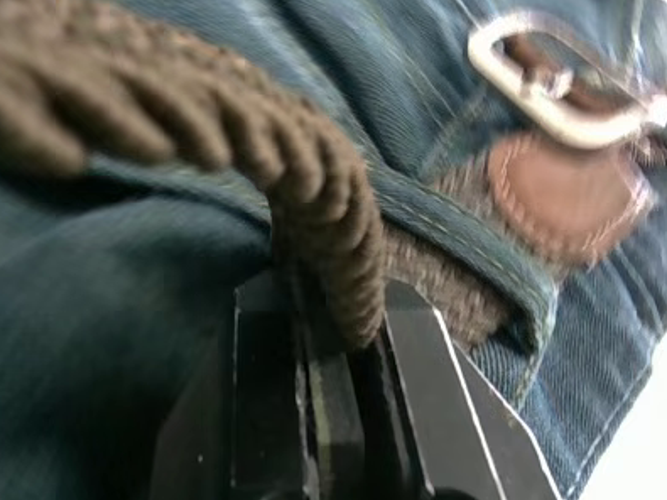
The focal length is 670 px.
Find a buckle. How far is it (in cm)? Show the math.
Location: (536, 90)
Opposite edges: (481, 26), (637, 136)
Apparent size = √((637 - 481)² + (136 - 26)²) = 191 px
Physical size ≈ 4.5 cm
Distance = focal length · physical size / apparent size = 670 · 4.5 / 191 = 15.8 cm
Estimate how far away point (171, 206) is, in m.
0.100
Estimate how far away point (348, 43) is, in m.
0.150
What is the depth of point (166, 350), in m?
0.090
